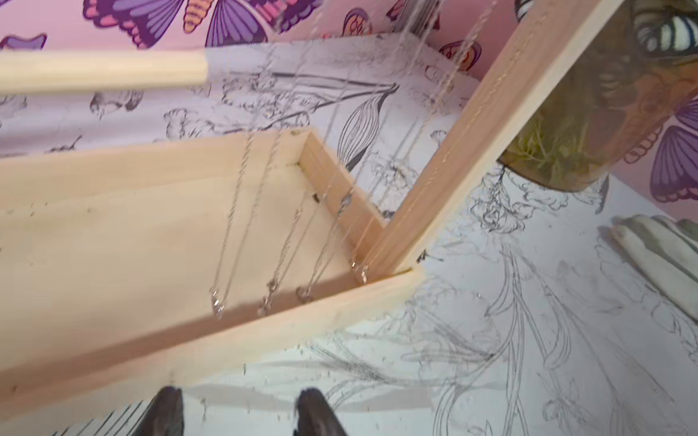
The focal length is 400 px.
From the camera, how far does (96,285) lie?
21.7 cm

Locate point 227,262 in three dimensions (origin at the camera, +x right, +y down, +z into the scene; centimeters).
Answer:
(-8.5, 2.9, 26.9)

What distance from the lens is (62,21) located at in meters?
0.336

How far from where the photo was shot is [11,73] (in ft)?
0.354

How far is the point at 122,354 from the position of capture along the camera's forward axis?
203mm

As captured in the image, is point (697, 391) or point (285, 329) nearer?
point (285, 329)

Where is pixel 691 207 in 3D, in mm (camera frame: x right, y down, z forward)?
(380, -17, 587)

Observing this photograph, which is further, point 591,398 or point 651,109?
point 651,109

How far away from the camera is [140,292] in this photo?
22.7 cm

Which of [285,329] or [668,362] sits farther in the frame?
[668,362]

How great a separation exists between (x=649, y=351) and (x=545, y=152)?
0.193m

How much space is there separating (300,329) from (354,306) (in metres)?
0.037

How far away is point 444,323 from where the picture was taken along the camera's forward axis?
31.9cm

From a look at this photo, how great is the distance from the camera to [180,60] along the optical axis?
146 mm

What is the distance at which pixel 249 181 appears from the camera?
327 mm

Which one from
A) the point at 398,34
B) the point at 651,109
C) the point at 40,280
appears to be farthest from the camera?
the point at 398,34

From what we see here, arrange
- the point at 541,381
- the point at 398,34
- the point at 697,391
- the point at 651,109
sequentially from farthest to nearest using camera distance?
1. the point at 398,34
2. the point at 651,109
3. the point at 697,391
4. the point at 541,381

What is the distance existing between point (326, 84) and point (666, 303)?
0.369 metres

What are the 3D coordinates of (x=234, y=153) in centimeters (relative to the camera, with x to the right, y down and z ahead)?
(-9.3, -4.9, 31.0)

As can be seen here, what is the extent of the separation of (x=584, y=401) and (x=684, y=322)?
164mm

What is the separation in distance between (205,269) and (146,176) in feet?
0.263

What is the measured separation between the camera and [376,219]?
0.999ft

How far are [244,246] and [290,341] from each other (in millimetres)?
75
